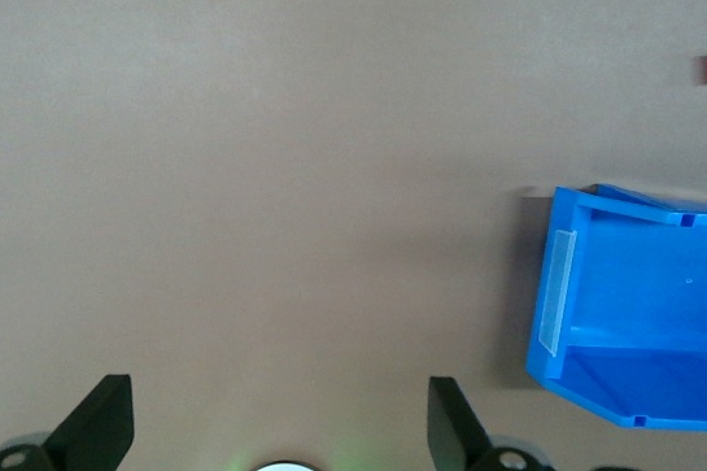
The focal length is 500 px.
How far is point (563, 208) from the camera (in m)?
0.601
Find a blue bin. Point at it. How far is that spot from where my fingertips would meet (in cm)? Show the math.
Where the fingertips would meet: pixel (281, 409), depth: about 16.4 cm
Blue bin: pixel (627, 336), depth: about 66.2 cm
Forward = object depth - fingertip depth = 66.2 - 16.4 = 49.8 cm
Right of the fingertips: about 42.8 cm
Down from the fingertips: about 9.3 cm
Distance = sqrt(forward^2 + right^2 + down^2) = sqrt(49.8^2 + 42.8^2 + 9.3^2) = 66.3 cm
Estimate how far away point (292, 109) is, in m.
0.613
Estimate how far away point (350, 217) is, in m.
0.641
